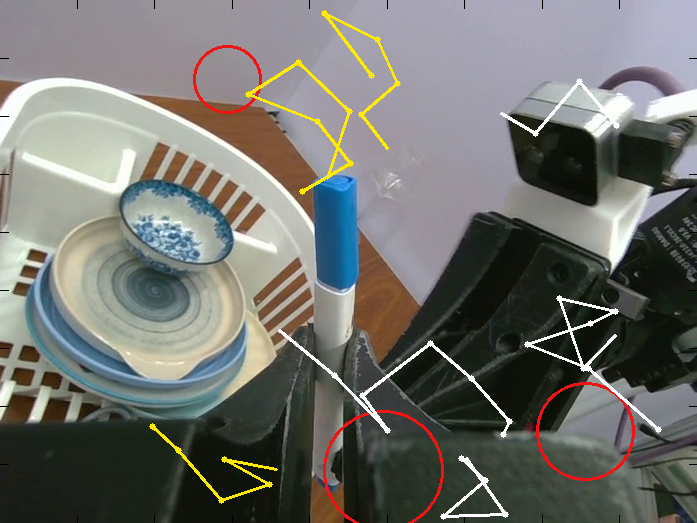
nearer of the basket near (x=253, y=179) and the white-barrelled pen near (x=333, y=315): The white-barrelled pen
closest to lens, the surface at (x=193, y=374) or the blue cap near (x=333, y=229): The blue cap near (x=333, y=229)
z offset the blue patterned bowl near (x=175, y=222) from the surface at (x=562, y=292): 326 mm
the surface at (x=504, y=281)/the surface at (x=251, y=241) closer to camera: The surface at (x=504, y=281)
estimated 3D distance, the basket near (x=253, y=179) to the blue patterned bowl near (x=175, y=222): 103 mm
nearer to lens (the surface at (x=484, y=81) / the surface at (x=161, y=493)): The surface at (x=161, y=493)
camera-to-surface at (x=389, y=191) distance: 819 mm
